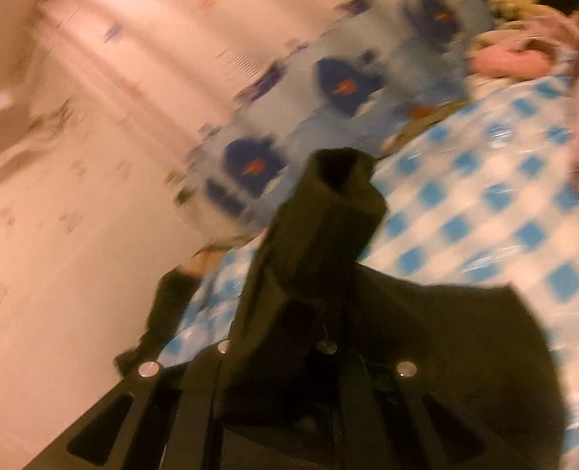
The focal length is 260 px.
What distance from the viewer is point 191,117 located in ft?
2.80

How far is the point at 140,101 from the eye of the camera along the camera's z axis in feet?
2.66

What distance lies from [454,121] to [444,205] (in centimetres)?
23.1

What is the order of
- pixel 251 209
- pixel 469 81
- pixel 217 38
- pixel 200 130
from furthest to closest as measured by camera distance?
pixel 251 209
pixel 200 130
pixel 217 38
pixel 469 81

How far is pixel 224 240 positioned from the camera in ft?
3.92

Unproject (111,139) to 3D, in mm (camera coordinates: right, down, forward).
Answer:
(-943, -516, 1045)

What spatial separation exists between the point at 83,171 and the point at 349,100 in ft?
4.53

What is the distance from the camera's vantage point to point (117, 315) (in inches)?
33.34

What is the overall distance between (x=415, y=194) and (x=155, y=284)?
1.12 meters

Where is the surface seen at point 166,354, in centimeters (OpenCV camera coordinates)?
(-38.8, 38.4, 68.3)

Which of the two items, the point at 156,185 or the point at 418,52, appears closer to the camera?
the point at 418,52

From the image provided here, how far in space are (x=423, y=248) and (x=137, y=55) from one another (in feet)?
3.91

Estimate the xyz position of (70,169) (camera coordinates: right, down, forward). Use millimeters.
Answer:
(-1190, -362, 979)

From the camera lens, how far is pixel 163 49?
702mm

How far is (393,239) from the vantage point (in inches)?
22.62

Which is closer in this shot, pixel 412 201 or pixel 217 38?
pixel 412 201

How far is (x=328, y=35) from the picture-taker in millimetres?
654

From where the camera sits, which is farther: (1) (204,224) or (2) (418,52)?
(1) (204,224)

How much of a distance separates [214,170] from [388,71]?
753 mm

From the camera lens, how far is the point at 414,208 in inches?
22.07

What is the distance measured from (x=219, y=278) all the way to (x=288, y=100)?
68.0 centimetres

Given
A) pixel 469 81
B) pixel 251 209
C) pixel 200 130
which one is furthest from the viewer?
pixel 251 209

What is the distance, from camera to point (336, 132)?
2.780ft
